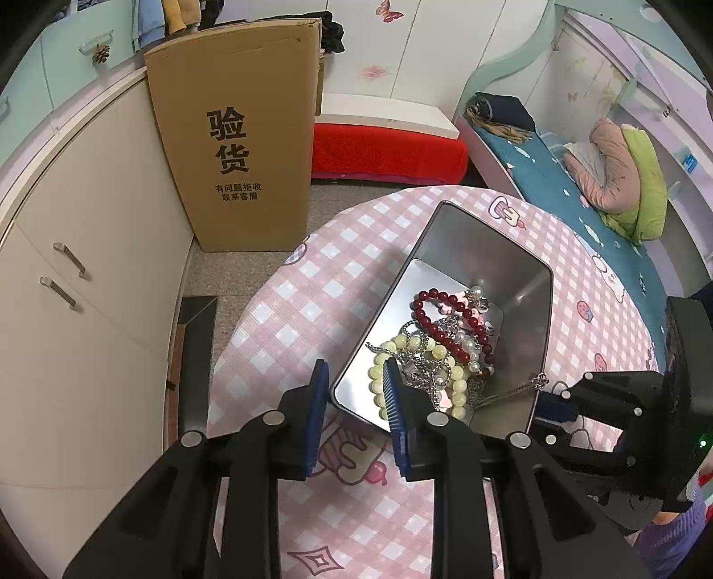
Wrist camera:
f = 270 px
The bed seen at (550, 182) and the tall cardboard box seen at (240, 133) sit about 125.9 cm from each other.
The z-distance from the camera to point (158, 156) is 56.4 cm.
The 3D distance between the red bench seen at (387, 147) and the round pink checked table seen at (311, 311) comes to 112.8 cm.
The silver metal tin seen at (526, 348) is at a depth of 14.5 cm.
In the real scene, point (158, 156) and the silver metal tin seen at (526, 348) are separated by 91.8 cm, point to point.
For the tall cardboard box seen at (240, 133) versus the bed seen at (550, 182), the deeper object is the bed.
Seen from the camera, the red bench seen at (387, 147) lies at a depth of 108.0 cm.
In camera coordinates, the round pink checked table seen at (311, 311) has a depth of 19.0 cm.
